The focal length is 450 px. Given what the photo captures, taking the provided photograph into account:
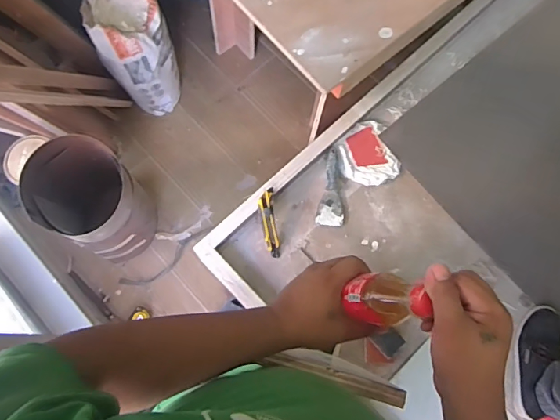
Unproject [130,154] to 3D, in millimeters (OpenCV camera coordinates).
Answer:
(-525, -192, 1558)

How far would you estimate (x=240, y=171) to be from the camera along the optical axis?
1.56 metres

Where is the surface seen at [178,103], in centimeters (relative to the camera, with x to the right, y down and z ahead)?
(-37.3, -38.9, 163.2)

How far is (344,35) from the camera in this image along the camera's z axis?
43.34 inches

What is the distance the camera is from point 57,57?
1.47 metres

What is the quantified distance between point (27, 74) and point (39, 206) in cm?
32.5

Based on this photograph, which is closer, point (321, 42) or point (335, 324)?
point (335, 324)

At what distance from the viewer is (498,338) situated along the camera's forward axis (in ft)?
1.23

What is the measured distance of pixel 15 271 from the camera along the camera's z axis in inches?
53.06

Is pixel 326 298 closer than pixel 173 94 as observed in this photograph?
Yes

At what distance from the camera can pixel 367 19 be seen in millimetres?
1121

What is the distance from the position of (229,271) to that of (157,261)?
0.48 m

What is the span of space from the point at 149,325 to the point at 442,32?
49.44 inches

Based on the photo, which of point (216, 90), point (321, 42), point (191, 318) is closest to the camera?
point (191, 318)

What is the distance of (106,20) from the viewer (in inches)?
50.72

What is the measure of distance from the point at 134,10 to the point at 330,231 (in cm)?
84.9

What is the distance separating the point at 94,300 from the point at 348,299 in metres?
1.12

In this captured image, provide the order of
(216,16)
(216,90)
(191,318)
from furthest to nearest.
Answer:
1. (216,90)
2. (216,16)
3. (191,318)

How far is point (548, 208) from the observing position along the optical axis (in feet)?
4.53

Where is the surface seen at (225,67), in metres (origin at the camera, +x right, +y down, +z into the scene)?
(-0.203, -0.523, 1.658)

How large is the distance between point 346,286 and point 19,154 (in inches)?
49.46

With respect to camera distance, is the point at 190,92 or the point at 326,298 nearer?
the point at 326,298

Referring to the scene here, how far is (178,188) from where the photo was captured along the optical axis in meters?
1.53
